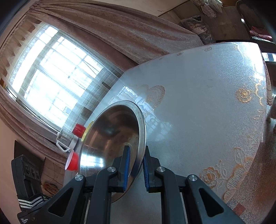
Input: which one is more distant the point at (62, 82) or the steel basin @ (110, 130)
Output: the point at (62, 82)
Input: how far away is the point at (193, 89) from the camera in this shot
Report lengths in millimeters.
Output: approx. 166 millimeters
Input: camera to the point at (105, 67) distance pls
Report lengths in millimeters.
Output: approx. 1047 millimeters
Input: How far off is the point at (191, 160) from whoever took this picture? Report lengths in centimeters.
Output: approx. 10.8 centimeters
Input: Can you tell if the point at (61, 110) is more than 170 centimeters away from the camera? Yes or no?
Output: no
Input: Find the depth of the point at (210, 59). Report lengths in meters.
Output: approx. 0.168 meters
